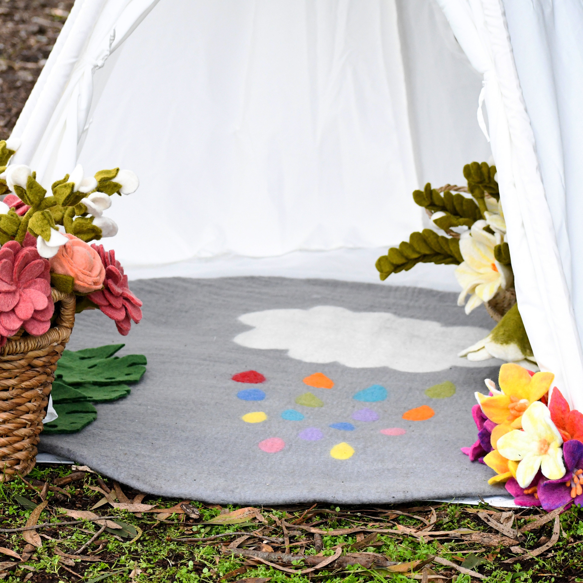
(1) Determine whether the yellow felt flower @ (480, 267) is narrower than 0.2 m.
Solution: Yes.
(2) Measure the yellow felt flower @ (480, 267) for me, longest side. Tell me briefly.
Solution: About 0.17 m.
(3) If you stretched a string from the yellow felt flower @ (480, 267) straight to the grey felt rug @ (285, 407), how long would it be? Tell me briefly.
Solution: Estimated: 0.49 m.
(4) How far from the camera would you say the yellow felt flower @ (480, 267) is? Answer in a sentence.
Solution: I'd say 2.10 m.
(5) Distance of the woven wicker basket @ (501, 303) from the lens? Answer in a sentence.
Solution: The woven wicker basket @ (501, 303) sits about 2.14 m away.
